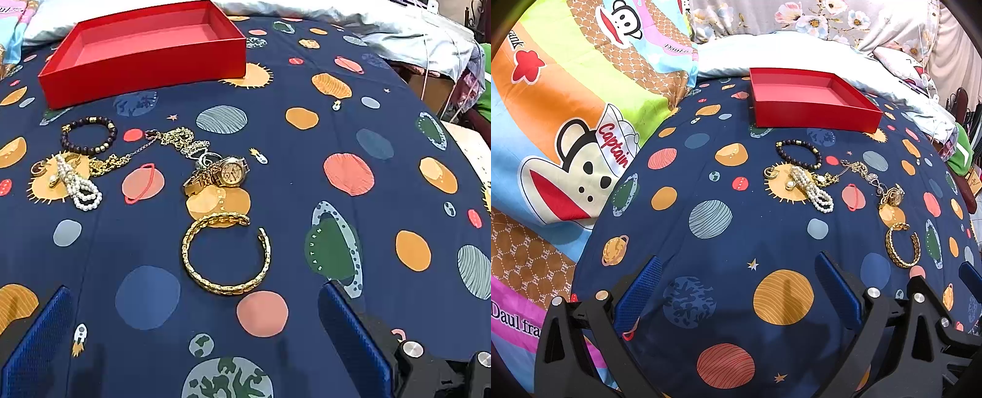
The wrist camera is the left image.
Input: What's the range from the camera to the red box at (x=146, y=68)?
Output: 303 mm.
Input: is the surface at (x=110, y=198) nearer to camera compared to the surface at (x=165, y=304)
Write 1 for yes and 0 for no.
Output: 0
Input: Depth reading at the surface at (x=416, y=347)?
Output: 71 mm.
